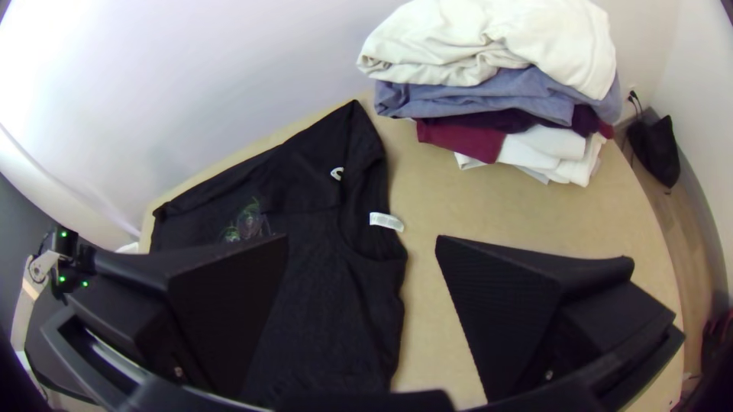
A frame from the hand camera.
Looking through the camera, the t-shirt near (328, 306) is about 31.5 cm away.
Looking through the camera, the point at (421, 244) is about 31.9 cm away.
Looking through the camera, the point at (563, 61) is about 16.9 cm away.
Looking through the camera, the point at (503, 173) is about 32.3 cm away.
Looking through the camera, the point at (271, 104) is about 58.5 cm away.
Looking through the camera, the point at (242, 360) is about 6.2 cm away.
